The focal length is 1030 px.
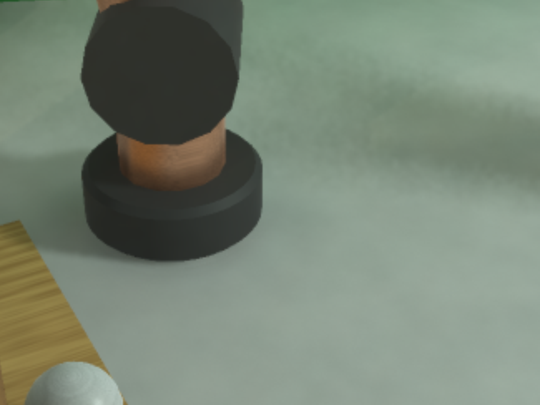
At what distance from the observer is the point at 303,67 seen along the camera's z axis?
760mm

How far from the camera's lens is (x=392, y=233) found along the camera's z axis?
1.946 ft

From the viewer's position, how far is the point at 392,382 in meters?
0.496

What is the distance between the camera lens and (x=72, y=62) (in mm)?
762
